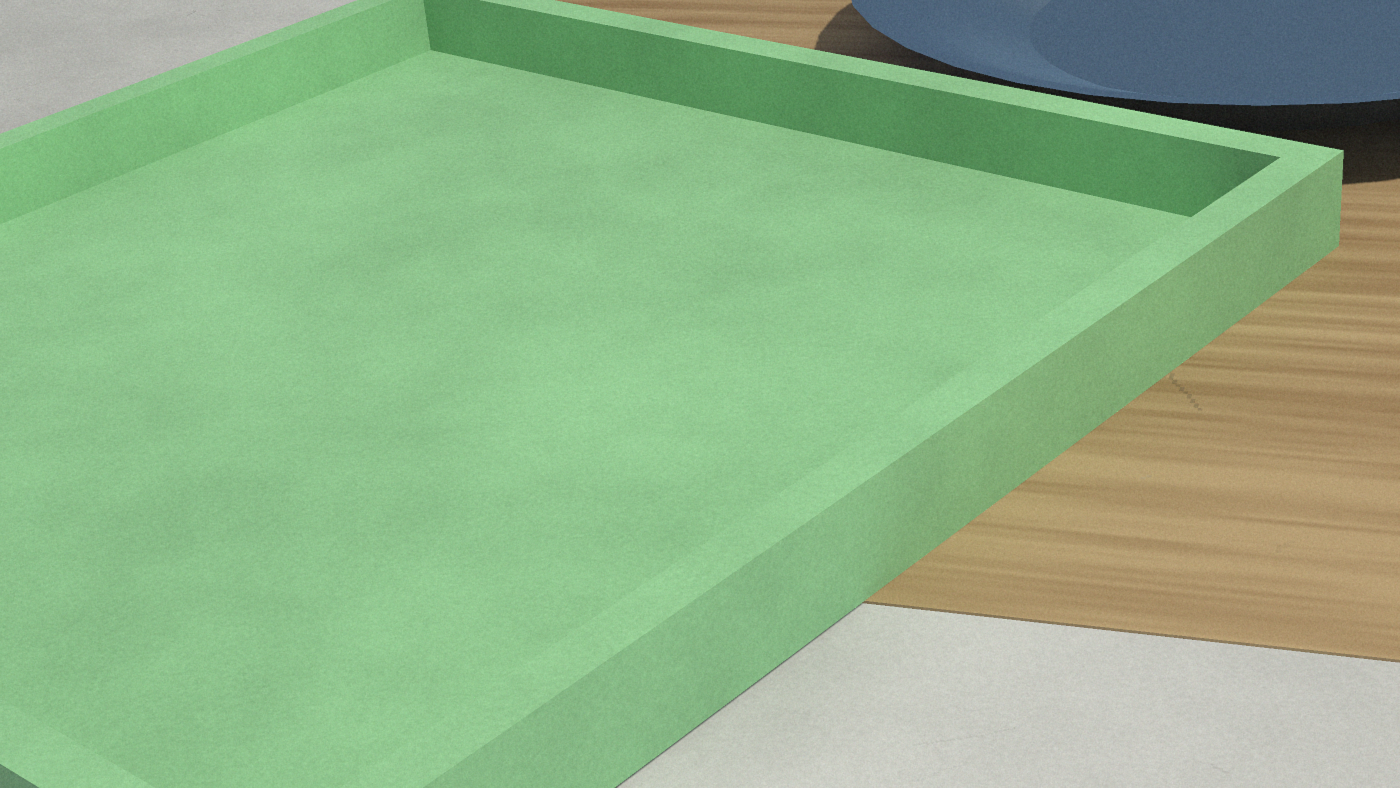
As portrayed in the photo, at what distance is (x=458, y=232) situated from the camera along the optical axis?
1.376 feet

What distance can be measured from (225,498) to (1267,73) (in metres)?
0.235

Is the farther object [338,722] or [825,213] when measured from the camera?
[825,213]

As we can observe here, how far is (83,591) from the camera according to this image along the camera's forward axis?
315 millimetres

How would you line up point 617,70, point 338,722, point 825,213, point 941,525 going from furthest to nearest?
point 617,70, point 825,213, point 941,525, point 338,722

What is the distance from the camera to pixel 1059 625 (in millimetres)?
293

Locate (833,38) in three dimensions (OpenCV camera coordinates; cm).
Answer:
(3.0, -8.0, 51.0)

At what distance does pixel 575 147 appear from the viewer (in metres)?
0.454

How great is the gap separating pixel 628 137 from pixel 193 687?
19.5cm

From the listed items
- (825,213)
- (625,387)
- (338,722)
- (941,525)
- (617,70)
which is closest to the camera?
(338,722)

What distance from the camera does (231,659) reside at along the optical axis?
0.972 feet

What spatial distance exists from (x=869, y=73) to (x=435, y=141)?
92mm

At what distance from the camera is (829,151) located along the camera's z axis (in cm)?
44.0

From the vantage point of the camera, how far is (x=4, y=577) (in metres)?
0.320

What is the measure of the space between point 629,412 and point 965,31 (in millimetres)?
161

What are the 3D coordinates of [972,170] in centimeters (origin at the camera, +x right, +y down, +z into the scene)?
(5.1, -4.2, 42.5)

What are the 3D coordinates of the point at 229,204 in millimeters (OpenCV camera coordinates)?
(-92, -37, 442)

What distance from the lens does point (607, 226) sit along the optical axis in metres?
0.416

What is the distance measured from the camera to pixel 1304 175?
1.222 feet

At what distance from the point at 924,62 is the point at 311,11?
16.6 cm

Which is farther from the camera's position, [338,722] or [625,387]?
[625,387]

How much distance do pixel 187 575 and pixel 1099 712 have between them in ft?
0.421

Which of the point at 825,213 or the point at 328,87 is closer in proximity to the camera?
the point at 825,213
